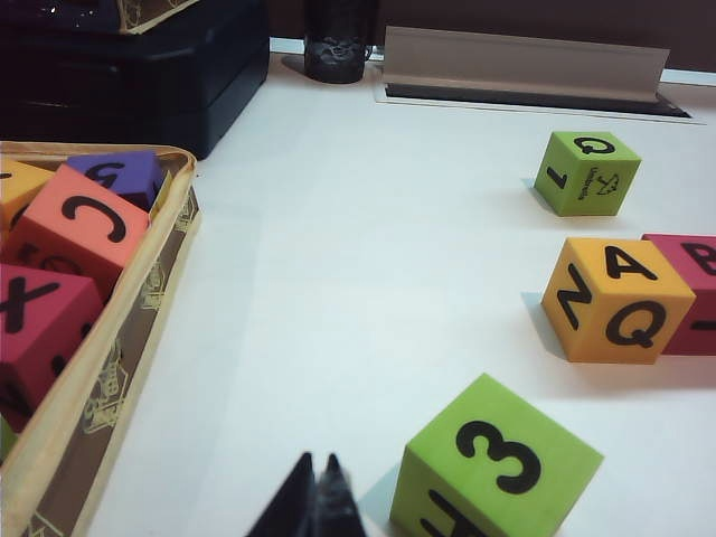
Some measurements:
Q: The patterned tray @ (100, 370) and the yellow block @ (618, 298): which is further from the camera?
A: The yellow block.
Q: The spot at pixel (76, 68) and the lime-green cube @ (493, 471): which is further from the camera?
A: The spot at pixel (76, 68).
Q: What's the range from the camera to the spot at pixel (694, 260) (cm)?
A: 28.3 centimetres.
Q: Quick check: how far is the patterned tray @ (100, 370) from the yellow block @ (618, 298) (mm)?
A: 236 millimetres.
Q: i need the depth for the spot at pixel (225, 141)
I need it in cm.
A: 46.7 centimetres.
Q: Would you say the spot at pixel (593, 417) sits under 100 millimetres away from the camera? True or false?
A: False.
